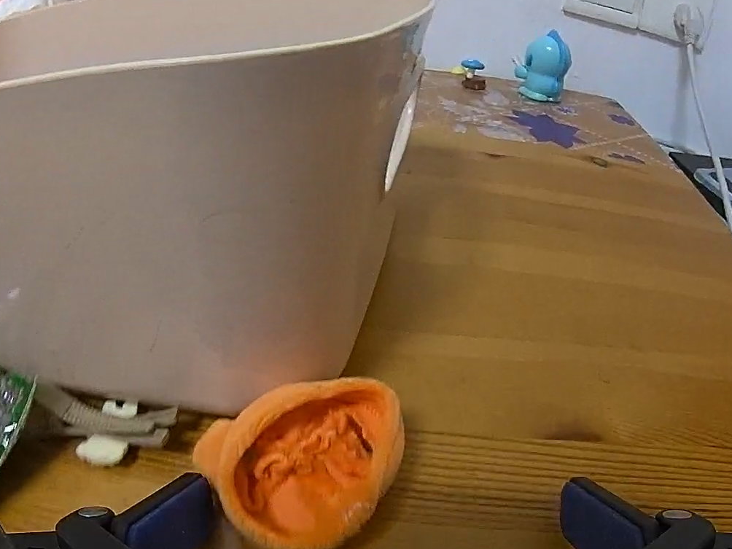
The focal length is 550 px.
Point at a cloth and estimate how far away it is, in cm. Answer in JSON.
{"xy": [306, 464], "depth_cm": 14.4}
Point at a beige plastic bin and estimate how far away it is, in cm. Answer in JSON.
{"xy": [127, 194], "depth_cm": 10.2}
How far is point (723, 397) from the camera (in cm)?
19.8
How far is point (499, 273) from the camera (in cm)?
24.6
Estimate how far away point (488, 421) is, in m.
0.182
